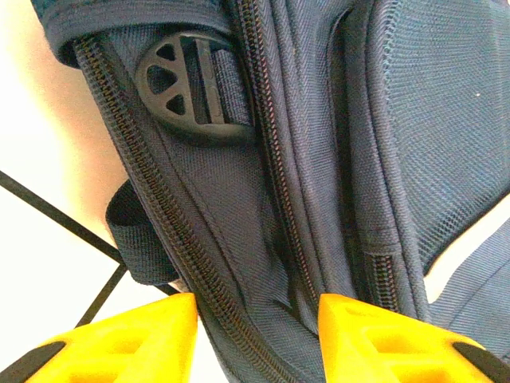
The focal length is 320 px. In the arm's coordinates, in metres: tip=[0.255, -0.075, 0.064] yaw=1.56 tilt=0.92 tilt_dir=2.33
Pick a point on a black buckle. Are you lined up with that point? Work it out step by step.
Black buckle: at (195, 91)
Going straight down, the gripper lands at: (243, 304)
Gap right in the picture ≈ -0.021 m
Gap up in the picture ≈ 0.063 m
Picture right, in the arm's axes = (cos(yaw), sin(yaw)) = (cos(1.56), sin(1.56)) = (0.011, 1.000)
Picture up, in the arm's axes = (-sin(yaw), cos(yaw)) = (-1.000, 0.011)
Move = gap right × picture right + gap up × picture up = -0.021 × (0.011, 1.000) + 0.063 × (-1.000, 0.011) = (-0.063, -0.020) m
Target = tip + move = (0.255, -0.075) + (-0.063, -0.020) = (0.192, -0.095) m
Distance to move = √((-0.063)² + (-0.020)²) = 0.066 m
Lined up (within 0.02 m)? 0.066 ≥ 0.02, so no
